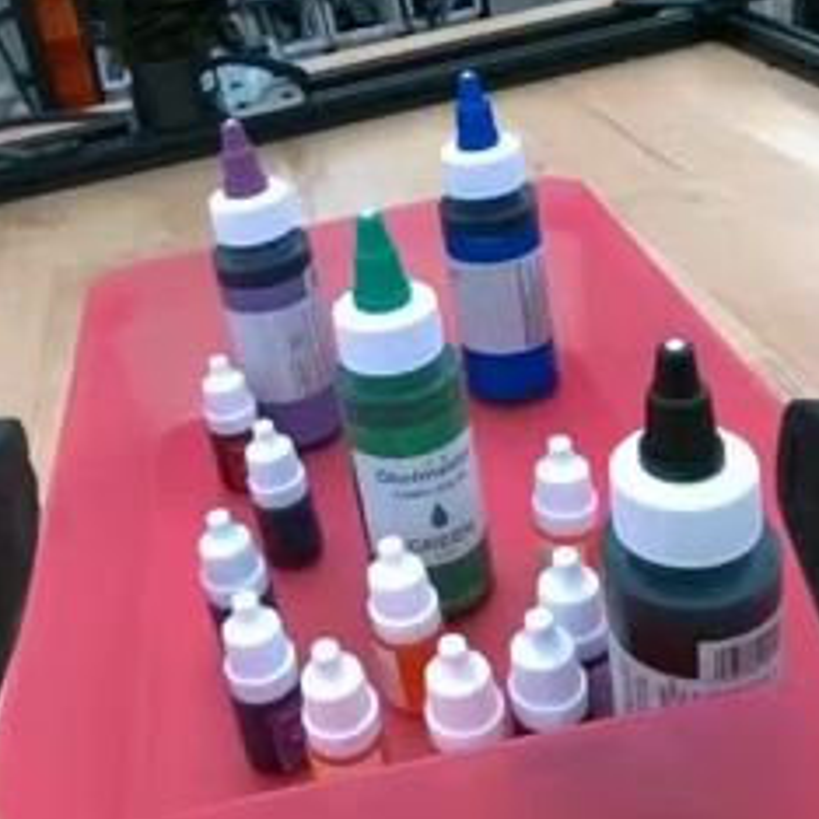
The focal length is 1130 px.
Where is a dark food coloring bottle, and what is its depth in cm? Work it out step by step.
Pixel: (694, 558)
Endpoints: (676, 341), (701, 697)
Apparent span = sqrt((701 - 676)**2 + (697 - 341)**2) = 357 px
Physical span ~ 6.6 cm
Depth = focal length * physical span / apparent span = 1130 * 6.6 / 357 = 20.9 cm
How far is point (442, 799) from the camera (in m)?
0.197
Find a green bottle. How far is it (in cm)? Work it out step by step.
Pixel: (407, 418)
Endpoints: (367, 215), (443, 607)
Apparent span = sqrt((443 - 367)**2 + (607 - 215)**2) = 399 px
Physical span ~ 11.1 cm
Depth = focal length * physical span / apparent span = 1130 * 11.1 / 399 = 31.4 cm
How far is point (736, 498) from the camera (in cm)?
20.0
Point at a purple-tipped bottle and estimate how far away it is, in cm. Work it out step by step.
Pixel: (267, 267)
Endpoints: (229, 120), (304, 444)
Apparent span = sqrt((304 - 229)**2 + (444 - 120)**2) = 333 px
Physical span ~ 11.8 cm
Depth = focal length * physical span / apparent span = 1130 * 11.8 / 333 = 40.0 cm
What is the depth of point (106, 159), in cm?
73.2
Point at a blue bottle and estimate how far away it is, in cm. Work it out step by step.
Pixel: (491, 222)
Endpoints: (444, 244), (541, 229)
Apparent span = sqrt((541 - 444)**2 + (244 - 229)**2) = 98 px
Physical span ~ 3.4 cm
Depth = focal length * physical span / apparent span = 1130 * 3.4 / 98 = 39.2 cm
